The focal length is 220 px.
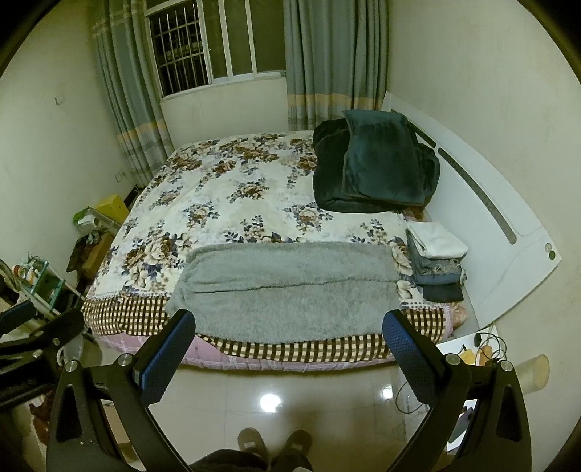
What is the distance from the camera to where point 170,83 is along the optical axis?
1475 millimetres

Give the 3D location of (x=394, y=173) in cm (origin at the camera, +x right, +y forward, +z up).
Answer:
(46.9, 90.0, 33.8)

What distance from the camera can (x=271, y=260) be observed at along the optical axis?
85.3cm

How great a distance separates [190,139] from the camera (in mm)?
1843

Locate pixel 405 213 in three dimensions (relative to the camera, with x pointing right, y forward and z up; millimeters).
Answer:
(576, 1017, 175)

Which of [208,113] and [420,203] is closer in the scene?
[420,203]

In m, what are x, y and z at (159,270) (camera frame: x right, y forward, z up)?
(-0.565, 0.835, -0.097)

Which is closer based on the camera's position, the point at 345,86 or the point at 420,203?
the point at 420,203

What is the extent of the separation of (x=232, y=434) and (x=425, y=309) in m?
1.015

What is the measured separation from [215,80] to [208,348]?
208.6cm

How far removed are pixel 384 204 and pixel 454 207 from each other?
0.359m

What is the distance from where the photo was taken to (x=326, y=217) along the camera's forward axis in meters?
1.015

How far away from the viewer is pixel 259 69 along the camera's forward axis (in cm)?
145.3

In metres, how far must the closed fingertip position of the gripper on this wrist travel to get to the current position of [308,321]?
0.591

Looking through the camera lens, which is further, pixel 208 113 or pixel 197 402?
pixel 208 113

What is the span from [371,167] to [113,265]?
134.8 cm

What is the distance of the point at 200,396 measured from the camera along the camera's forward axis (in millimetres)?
873

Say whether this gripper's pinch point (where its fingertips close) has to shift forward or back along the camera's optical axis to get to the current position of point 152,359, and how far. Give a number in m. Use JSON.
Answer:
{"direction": "back", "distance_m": 0.054}

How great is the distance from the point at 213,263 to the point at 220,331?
29.4 cm

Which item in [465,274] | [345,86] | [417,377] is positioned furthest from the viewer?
[345,86]

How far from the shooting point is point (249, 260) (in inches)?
33.62

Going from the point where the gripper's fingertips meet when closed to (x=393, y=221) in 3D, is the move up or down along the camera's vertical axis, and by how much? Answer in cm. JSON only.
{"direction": "up", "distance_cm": 16.4}

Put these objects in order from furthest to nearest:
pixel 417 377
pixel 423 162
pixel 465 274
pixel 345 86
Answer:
pixel 345 86 → pixel 423 162 → pixel 465 274 → pixel 417 377

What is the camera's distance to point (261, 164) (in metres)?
1.308

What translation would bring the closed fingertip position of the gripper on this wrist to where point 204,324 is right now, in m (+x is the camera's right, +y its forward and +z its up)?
(-0.286, 0.537, -0.217)

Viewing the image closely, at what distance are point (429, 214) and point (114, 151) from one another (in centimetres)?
276.4

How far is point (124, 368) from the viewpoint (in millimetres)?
63
